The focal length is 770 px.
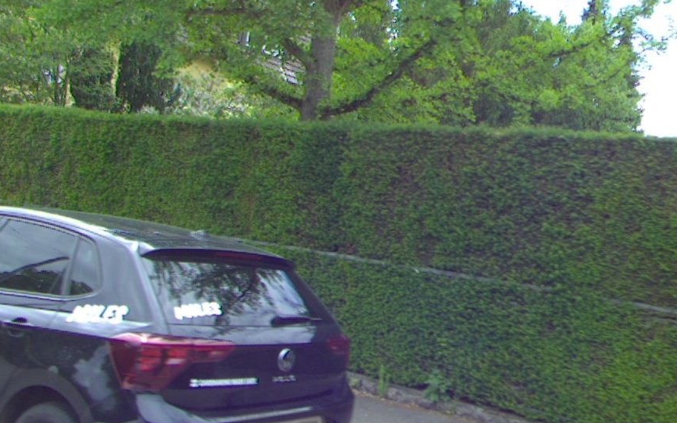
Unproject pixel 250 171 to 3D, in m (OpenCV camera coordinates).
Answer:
(-0.88, -0.38, 8.31)

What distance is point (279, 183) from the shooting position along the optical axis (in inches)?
316

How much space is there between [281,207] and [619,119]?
25466mm

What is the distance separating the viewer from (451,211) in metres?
6.65

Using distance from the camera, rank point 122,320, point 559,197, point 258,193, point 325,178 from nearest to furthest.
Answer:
point 122,320, point 559,197, point 325,178, point 258,193

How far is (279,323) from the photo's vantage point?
389 centimetres

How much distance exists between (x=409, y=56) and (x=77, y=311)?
479cm

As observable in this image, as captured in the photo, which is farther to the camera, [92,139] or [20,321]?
[92,139]

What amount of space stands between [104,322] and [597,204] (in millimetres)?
3735

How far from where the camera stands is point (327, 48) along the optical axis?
953 centimetres

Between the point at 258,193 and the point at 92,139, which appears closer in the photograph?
the point at 258,193

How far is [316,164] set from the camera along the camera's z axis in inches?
302

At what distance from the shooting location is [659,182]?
545 centimetres

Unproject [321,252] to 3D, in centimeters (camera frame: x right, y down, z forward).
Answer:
(-14, 39, 768)

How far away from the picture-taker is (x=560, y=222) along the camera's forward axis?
234 inches

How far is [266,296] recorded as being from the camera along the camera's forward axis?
489 cm

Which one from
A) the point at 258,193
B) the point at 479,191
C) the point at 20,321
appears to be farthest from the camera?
the point at 258,193

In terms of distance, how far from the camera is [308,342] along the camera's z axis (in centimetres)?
388

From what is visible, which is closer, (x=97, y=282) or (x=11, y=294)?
(x=97, y=282)

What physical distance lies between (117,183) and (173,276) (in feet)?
15.8

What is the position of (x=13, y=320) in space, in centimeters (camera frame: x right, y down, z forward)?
(-145, 49, 381)

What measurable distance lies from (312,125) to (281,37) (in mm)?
985

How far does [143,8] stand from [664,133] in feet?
19.0
